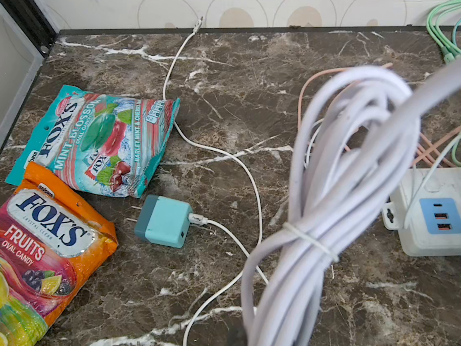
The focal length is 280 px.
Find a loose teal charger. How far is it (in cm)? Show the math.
Position in the image: (162, 221)
Endpoints: (139, 215), (188, 227)
Apparent size = √((188 - 139)² + (227 - 215)²) = 50 px
Actual size ≈ 4.9 cm
Depth = focal length · actual size / apparent size = 280 · 4.9 / 50 = 27.4 cm
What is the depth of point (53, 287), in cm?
24.4
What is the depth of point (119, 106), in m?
0.333
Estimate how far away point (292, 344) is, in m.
0.077
